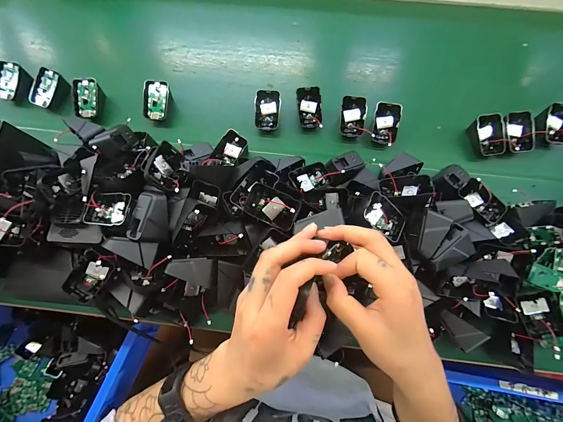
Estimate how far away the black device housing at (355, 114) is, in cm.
47.8
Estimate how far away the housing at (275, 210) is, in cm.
34.6
